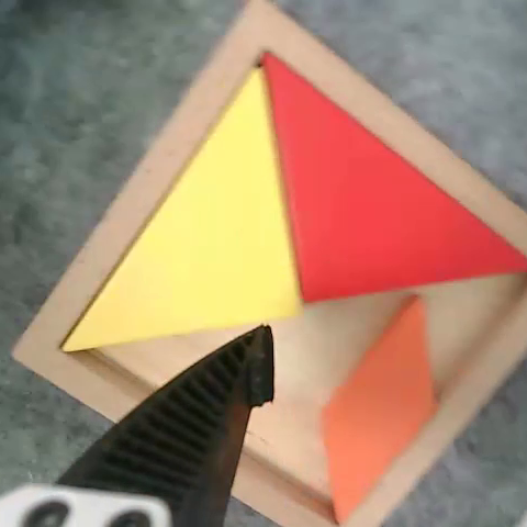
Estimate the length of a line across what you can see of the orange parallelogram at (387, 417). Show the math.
Physical size ≈ 2.9 cm
Endpoints: (344, 383), (414, 438)
Size in the image = √((414 - 344)² + (438 - 383)²) = 89 px
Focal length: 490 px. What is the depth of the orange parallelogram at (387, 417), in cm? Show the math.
Depth = focal length · physical size / size in the image = 490 · 2.9 / 89 = 16.0 cm
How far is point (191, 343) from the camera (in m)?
0.154
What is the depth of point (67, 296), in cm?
14.3
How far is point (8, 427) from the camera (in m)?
0.155
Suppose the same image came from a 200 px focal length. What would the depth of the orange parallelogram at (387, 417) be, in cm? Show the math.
Depth = focal length · physical size / size in the image = 200 · 2.9 / 89 = 6.5 cm
